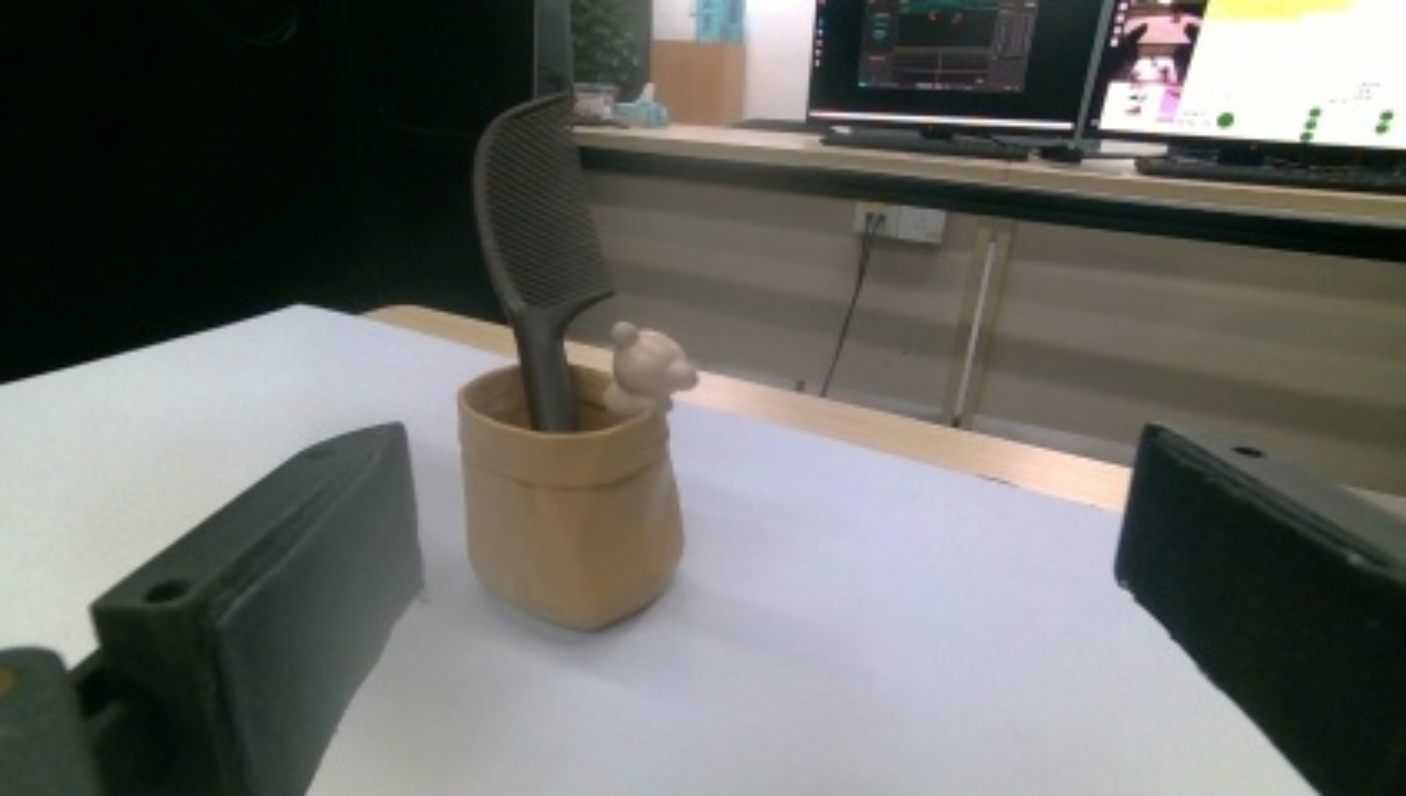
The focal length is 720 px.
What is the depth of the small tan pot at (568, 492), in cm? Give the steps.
Physical size ≈ 7.3 cm
Edges: (468, 504), (673, 488)
Apparent size = √((673 - 468)² + (504 - 488)²) = 206 px
Depth = focal length · physical size / apparent size = 720 · 7.3 / 206 = 25.5 cm
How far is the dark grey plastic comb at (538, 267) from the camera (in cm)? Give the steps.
Physical size ≈ 4.6 cm
Edges: (491, 277), (602, 254)
Apparent size = √((602 - 491)² + (277 - 254)²) = 113 px
Depth = focal length · physical size / apparent size = 720 · 4.6 / 113 = 29.3 cm
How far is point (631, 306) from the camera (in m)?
1.75
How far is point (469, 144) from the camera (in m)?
1.30
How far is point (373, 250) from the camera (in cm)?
136.1
